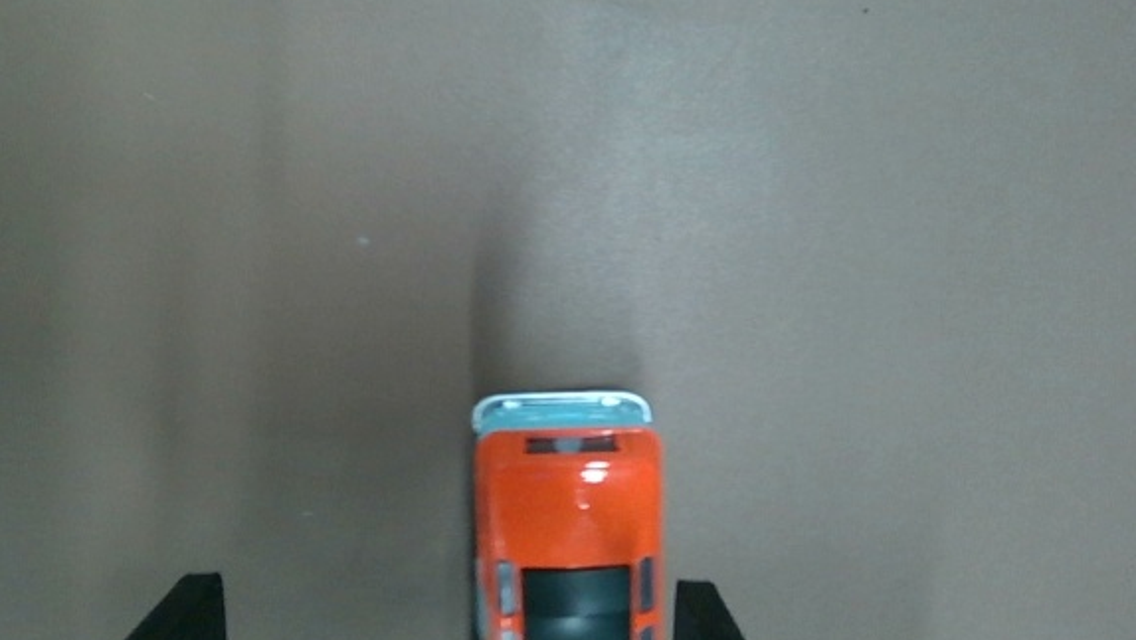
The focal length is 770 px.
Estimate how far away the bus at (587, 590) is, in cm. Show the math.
Real size ≈ 4.9 cm
Edge pixels: (475, 592), (659, 590)
Size in the image = √((659 - 475)² + (592 - 590)²) = 184 px
Distance = focal length × real size / size in the image = 770 × 4.9 / 184 = 20.5 cm
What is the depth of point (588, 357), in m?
0.236
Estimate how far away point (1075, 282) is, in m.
0.237
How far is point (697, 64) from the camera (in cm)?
22.5
